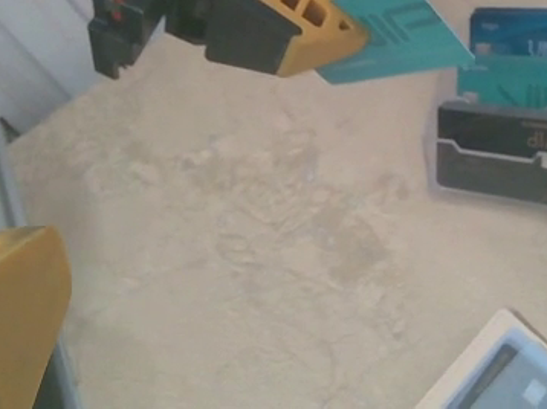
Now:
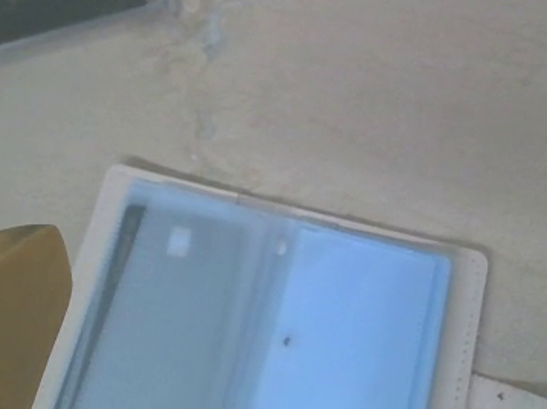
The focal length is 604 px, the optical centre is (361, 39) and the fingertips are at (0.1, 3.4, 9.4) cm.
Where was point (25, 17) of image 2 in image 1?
[478, 179]
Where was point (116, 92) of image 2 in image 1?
[519, 258]
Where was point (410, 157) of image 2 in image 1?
out of view
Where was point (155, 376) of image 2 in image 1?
out of view
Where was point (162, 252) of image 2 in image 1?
[519, 393]
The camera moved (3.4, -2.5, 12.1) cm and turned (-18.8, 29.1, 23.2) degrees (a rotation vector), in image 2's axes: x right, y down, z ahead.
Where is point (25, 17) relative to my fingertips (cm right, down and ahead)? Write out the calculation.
In image 1: (478, 179)
Lens distortion: small
Without the rotation = (478, 179) rotated by (18.8, -29.1, -23.2) degrees = (175, -14)
Parallax in x = 175 - 25 = 150 px
Pixels from centre = 175 - 361 = -186 px
Depth = (focal length · move right - pixels from centre · move ahead) / parallax = (604 · 3.4 - (-186) · 12.1) / 150 = (2053.6 - (-2250.6)) / 150 = 4304.2 / 150 = 28.7 cm
Right of the camera = (x - centre x) · depth / focal length = (25 - 361) · 28.7 / 604 = -16.0 cm
Down from the camera = (y - centre y) · depth / focal length = (17 - 39) · 28.7 / 604 = -1.0 cm
From the fingertips = (right, down, depth) - fingertips = (-16.0, -1.0, 28.7) - (0.1, 3.4, 9.4) = (-16.1, -4.4, 19.3) cm
Would the fingertips close on that exact spot? no
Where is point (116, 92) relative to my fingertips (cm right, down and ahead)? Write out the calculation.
In image 1: (519, 258)
Lens distortion: small
Without the rotation = (519, 258) rotated by (18.8, -29.1, -23.2) degrees = (241, 37)
Parallax in x = 241 - 116 = 125 px
Pixels from centre = 241 - 361 = -120 px
Depth = (focal length · move right - pixels from centre · move ahead) / parallax = (604 · 3.4 - (-120) · 12.1) / 125 = (2053.6 - (-1452)) / 125 = 3505.6 / 125 = 28.0 cm
Right of the camera = (x - centre x) · depth / focal length = (116 - 361) · 28.0 / 604 = -11.4 cm
Down from the camera = (y - centre y) · depth / focal length = (92 - 39) · 28.0 / 604 = 2.5 cm
From the fingertips = (right, down, depth) - fingertips = (-11.4, 2.5, 28.0) - (0.1, 3.4, 9.4) = (-11.5, -0.9, 18.6) cm
Would the fingertips close on that exact spot? no
